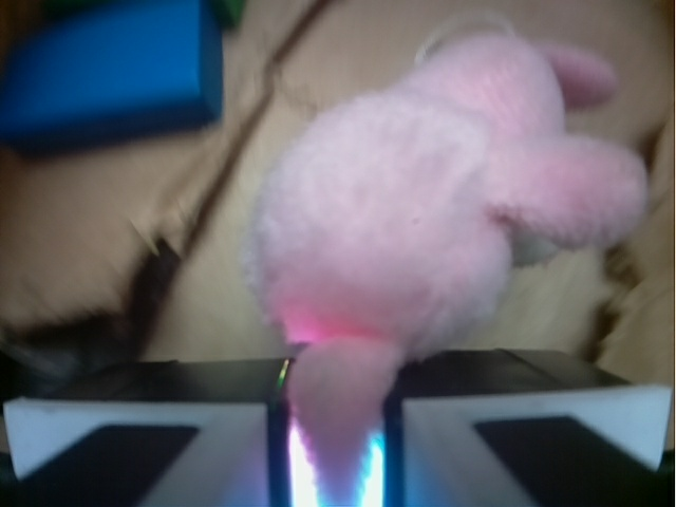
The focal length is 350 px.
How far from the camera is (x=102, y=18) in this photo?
83 mm

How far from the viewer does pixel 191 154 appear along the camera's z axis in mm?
92

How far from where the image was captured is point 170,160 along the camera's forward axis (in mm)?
92

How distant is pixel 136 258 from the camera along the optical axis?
0.073m

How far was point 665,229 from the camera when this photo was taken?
0.268ft

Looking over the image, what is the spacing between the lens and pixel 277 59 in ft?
0.315

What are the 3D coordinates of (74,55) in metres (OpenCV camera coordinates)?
(-0.063, -0.052, 0.082)

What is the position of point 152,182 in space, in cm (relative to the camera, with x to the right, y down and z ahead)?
(-4.5, -2.0, 9.1)

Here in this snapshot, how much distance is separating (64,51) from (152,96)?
32 millimetres

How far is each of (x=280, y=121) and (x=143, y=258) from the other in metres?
0.050

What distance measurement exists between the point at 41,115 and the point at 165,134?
0.100 ft

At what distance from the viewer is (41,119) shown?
8.1 centimetres

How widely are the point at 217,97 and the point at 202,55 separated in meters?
0.011

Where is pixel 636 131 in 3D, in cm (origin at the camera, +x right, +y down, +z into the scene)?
(9.0, -3.6, 9.0)

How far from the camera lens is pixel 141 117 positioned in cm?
8.4

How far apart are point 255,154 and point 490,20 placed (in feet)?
0.261

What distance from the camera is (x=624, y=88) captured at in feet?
0.300

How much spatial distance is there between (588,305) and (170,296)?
0.110 metres
